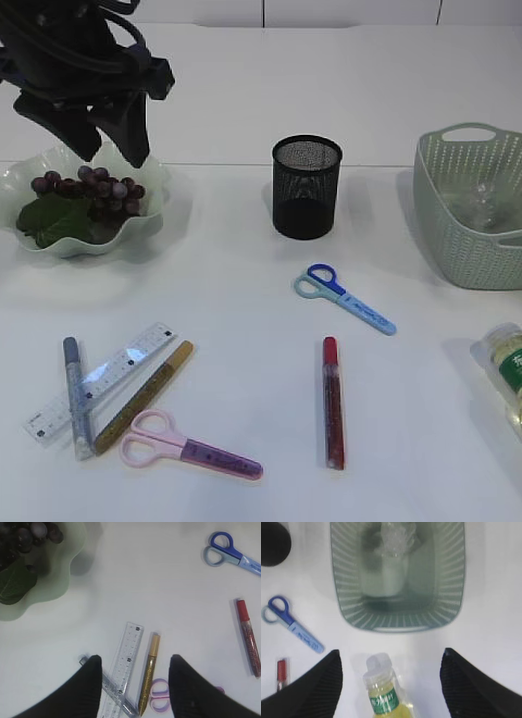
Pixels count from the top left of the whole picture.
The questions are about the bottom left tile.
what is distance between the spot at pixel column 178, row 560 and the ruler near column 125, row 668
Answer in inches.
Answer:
Around 7.4 inches.
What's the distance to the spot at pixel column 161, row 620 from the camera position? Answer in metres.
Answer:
Roughly 0.332 metres from the viewpoint.
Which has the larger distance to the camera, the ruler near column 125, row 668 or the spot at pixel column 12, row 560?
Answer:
The ruler near column 125, row 668 is the farther one.
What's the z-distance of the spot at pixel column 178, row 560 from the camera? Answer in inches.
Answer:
About 12.7 inches.
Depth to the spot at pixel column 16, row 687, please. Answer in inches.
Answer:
12.9 inches or so.
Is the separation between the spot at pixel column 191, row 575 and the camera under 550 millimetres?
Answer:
yes
